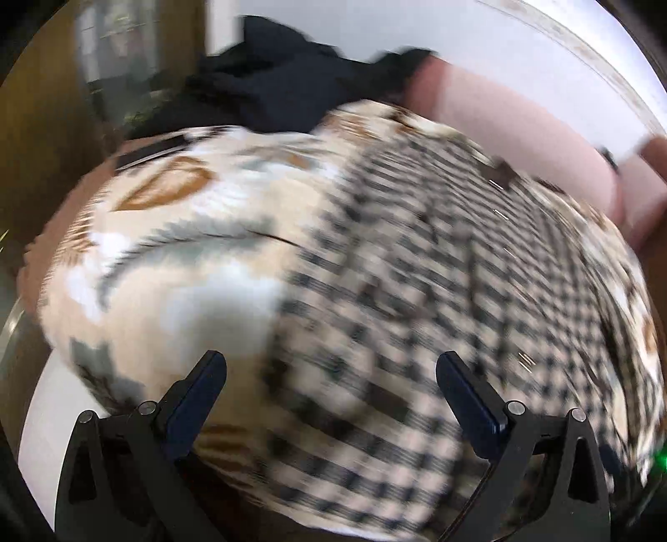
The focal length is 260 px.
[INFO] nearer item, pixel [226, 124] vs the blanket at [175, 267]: the blanket at [175, 267]
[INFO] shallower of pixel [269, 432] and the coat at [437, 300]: pixel [269, 432]
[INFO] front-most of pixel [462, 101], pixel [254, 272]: pixel [254, 272]
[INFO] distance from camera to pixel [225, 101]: 0.400 m
